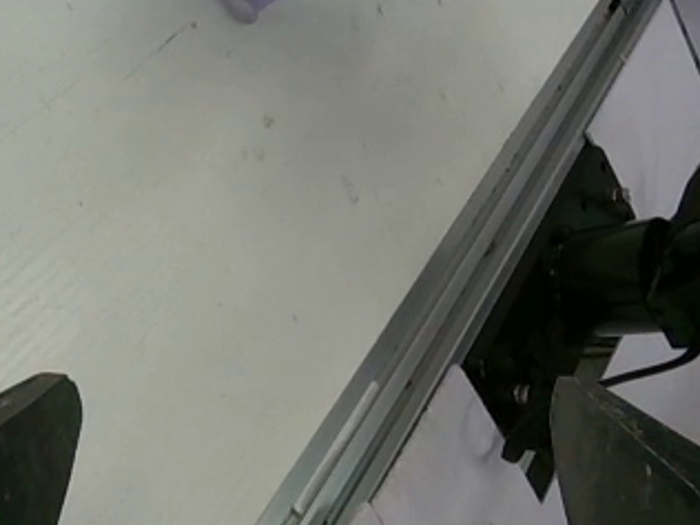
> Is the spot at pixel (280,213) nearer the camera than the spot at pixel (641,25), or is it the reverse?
the spot at pixel (280,213)
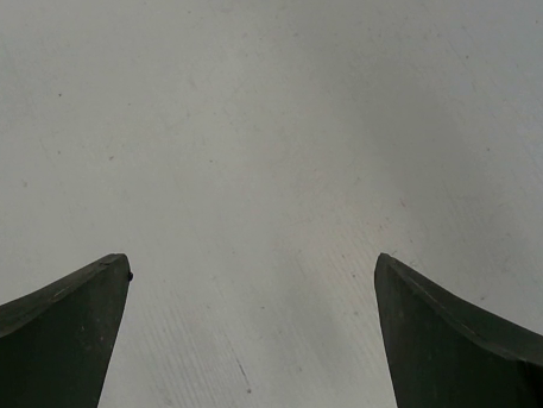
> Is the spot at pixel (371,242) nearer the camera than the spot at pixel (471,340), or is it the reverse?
the spot at pixel (471,340)
